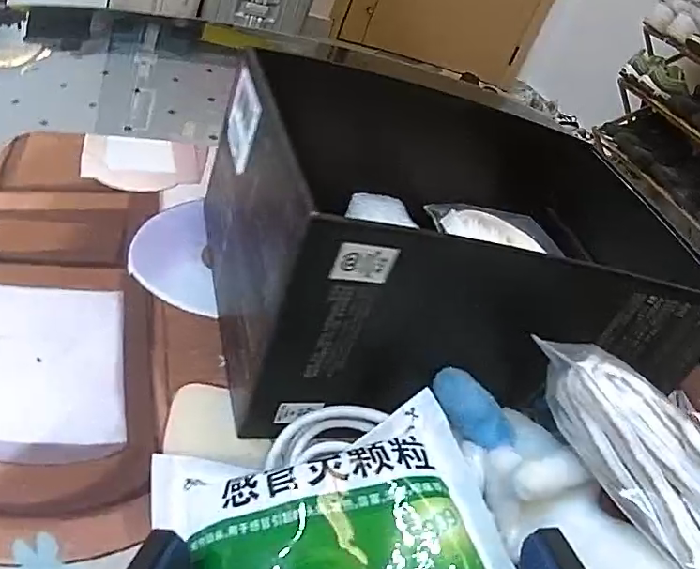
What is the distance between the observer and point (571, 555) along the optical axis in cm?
9.1

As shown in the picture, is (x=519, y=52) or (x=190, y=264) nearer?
(x=190, y=264)

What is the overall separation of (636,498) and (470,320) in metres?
0.061

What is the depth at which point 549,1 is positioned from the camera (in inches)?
92.70

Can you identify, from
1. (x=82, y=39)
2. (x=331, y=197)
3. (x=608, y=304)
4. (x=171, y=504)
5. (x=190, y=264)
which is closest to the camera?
(x=171, y=504)

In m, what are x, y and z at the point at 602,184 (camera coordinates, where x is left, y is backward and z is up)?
(-0.119, -0.255, 0.051)

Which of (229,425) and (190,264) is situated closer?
(229,425)

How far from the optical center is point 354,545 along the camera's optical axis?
103mm

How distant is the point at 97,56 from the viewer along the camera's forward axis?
4.910 ft

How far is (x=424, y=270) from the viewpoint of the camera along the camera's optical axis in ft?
0.425

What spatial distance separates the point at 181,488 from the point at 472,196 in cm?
18.9

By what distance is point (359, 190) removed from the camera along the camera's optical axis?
9.73 inches

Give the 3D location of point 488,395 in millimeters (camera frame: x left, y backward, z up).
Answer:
(-39, -157, -31)

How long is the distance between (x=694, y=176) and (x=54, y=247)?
5.867 ft

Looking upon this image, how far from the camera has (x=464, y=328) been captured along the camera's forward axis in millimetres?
147

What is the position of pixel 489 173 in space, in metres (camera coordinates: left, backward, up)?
(-0.064, -0.260, 0.053)

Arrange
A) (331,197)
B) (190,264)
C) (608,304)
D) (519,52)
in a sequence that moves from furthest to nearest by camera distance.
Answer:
(519,52)
(331,197)
(190,264)
(608,304)

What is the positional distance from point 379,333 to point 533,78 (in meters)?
2.691

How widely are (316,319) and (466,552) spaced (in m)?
0.060

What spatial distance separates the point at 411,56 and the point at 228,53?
98.1cm

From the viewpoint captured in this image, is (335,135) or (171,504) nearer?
(171,504)

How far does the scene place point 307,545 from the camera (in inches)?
4.10

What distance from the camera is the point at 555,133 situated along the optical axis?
256 mm
